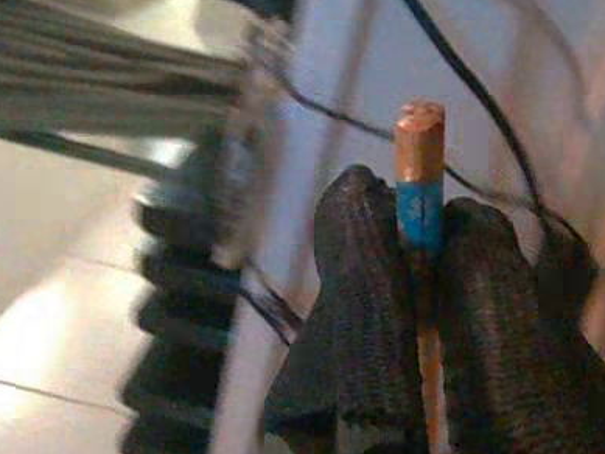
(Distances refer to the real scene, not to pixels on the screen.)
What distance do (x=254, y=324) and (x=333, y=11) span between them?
0.258m

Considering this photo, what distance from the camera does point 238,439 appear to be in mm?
603

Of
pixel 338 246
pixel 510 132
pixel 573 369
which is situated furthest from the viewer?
pixel 510 132

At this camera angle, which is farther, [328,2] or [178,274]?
[178,274]

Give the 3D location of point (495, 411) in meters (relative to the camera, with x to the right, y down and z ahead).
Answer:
(0.019, 0.018, 0.061)

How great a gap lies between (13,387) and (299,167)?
2.055ft

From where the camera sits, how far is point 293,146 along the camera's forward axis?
0.431 metres

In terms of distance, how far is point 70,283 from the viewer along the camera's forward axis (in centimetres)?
102.1

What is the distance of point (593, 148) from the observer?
0.402 meters

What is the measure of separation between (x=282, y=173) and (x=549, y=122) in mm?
184

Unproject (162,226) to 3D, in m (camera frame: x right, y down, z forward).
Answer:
(-0.122, 0.000, 0.572)

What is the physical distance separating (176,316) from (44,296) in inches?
17.29

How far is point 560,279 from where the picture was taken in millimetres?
414

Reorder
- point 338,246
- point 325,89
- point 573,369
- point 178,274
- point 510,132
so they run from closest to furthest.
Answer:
point 573,369, point 338,246, point 510,132, point 325,89, point 178,274

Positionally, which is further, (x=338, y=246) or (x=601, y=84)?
(x=601, y=84)

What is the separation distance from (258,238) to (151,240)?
0.571ft

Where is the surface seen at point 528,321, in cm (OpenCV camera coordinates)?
(2.5, 1.0, 6.8)

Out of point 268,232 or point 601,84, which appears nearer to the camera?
point 601,84

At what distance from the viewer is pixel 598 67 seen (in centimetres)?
38.1

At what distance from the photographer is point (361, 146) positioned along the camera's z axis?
42.6 cm

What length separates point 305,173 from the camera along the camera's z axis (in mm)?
442

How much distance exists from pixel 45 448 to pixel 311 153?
0.585 m

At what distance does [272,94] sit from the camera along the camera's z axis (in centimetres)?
41.1
